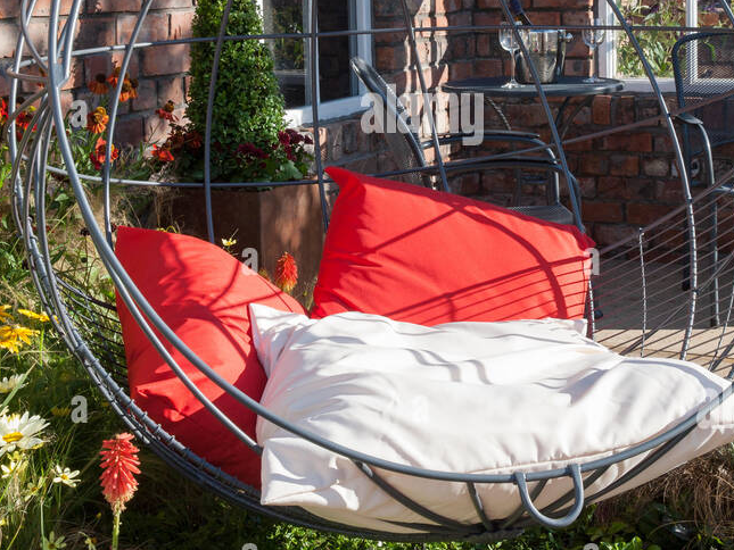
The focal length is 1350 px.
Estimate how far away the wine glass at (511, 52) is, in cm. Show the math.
Edges: (505, 24), (514, 89)
Actual size ~ 21.6 cm
Size in the image = sqrt((514 - 505)**2 + (89 - 24)**2) = 66 px
Distance from the camera = focal length * actual size / size in the image = 1350 * 21.6 / 66 = 441.8 cm
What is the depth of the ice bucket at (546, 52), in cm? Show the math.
Edges: (515, 56), (565, 56)
Actual size ~ 17.5 cm
Size in the image = 565 - 515 = 50 px
Distance from the camera = focal length * actual size / size in the image = 1350 * 17.5 / 50 = 472.5 cm
